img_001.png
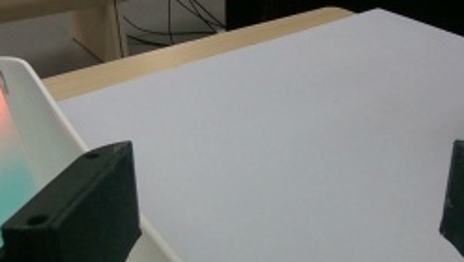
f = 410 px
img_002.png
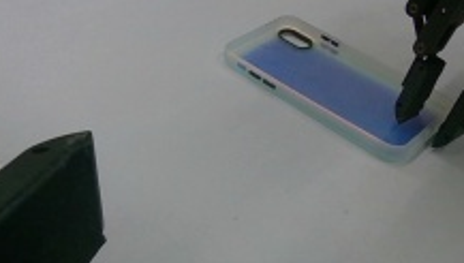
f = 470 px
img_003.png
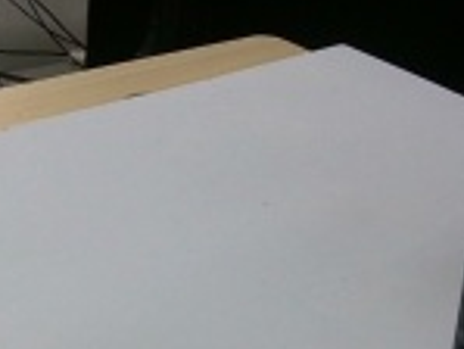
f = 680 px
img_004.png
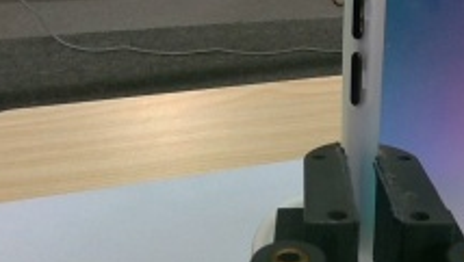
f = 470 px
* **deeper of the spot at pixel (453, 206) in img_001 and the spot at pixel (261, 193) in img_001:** the spot at pixel (261, 193) in img_001
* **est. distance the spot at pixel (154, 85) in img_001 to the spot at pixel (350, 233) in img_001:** 26.1 cm
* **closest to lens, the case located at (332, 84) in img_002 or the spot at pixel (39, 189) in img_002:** the spot at pixel (39, 189) in img_002
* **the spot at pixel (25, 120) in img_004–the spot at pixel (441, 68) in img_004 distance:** 27.9 cm
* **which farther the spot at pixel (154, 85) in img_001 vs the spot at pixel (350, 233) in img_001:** the spot at pixel (154, 85) in img_001
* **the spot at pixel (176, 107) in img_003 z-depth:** 53.6 cm
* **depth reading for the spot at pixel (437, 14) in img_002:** 23.7 cm
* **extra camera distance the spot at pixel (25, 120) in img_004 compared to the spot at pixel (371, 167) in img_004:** 22.9 cm
